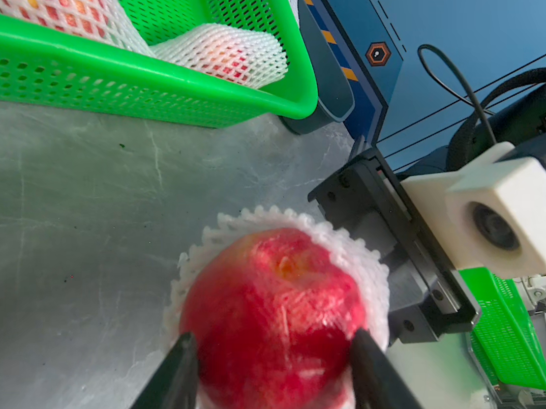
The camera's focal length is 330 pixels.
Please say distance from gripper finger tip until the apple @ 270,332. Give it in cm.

1.6 centimeters

